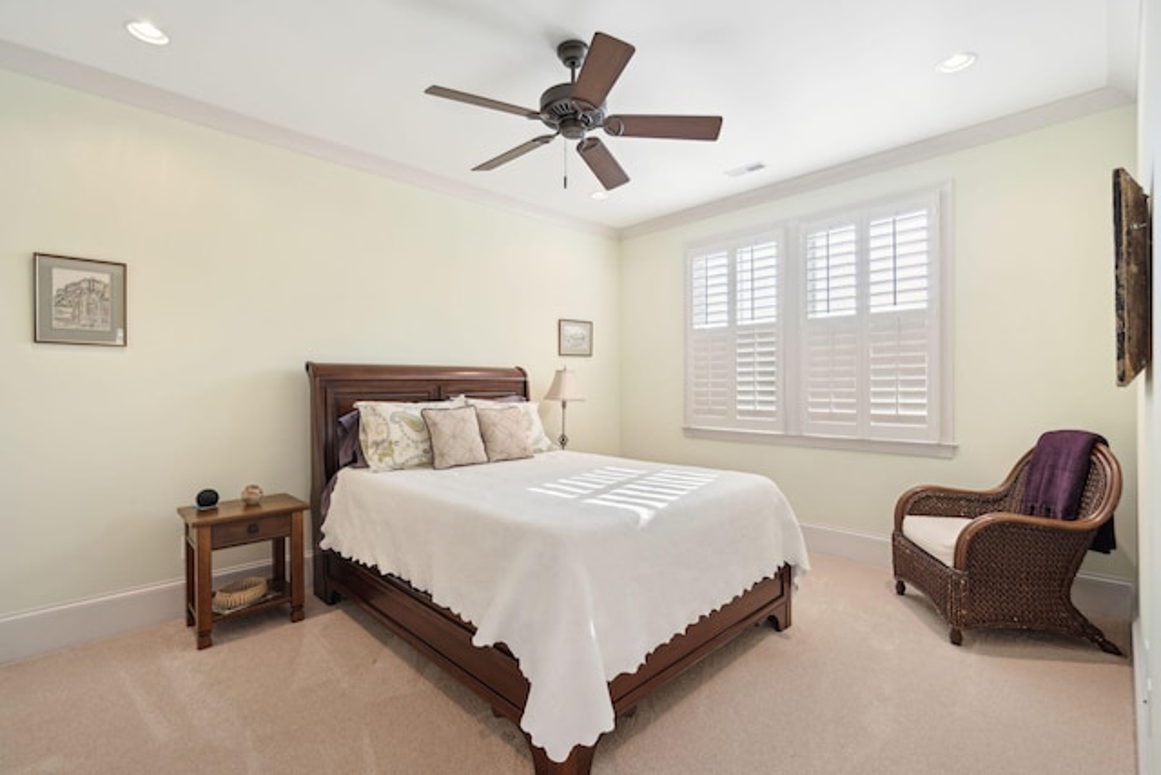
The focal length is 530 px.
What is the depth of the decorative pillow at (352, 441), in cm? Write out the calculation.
Edge pixels: (351, 409), (358, 466)
Actual span ~ 35.9 cm
Apparent span = sqrt((358 - 351)**2 + (466 - 409)**2) = 57 px
Depth = focal length * actual span / apparent span = 530 * 35.9 / 57 = 333.8 cm
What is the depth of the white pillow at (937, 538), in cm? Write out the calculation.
Edge pixels: (902, 521), (972, 521)
Actual span ~ 38.3 cm
Apparent span = 972 - 902 = 70 px
Depth = focal length * actual span / apparent span = 530 * 38.3 / 70 = 290.0 cm
